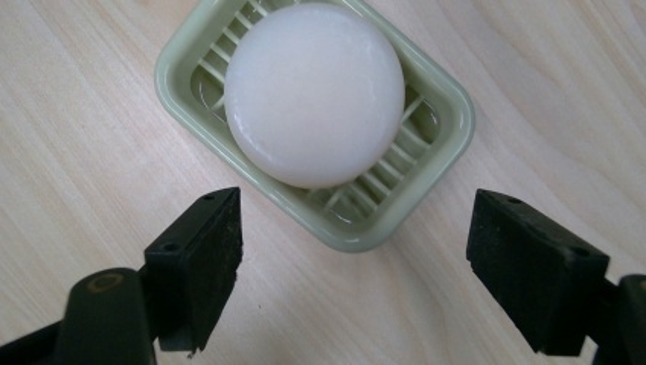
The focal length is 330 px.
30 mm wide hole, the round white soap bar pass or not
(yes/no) No
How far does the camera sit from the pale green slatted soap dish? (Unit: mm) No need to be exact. 154
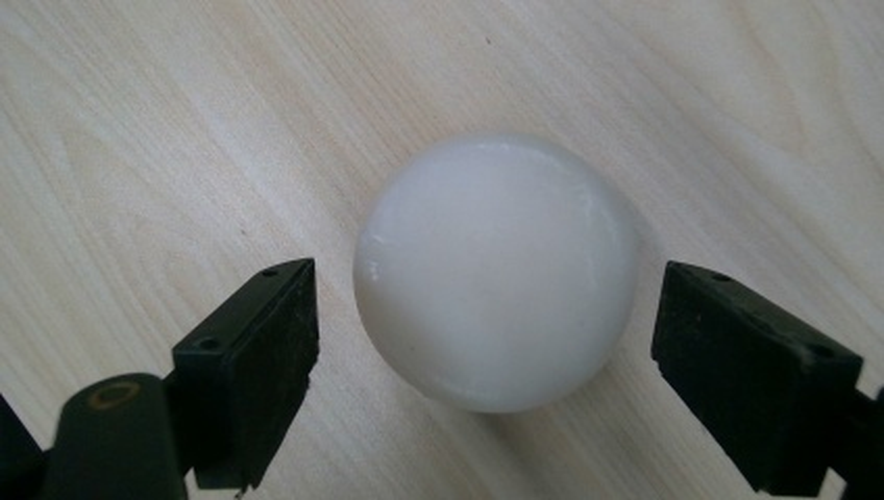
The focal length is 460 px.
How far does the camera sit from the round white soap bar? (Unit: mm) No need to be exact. 96
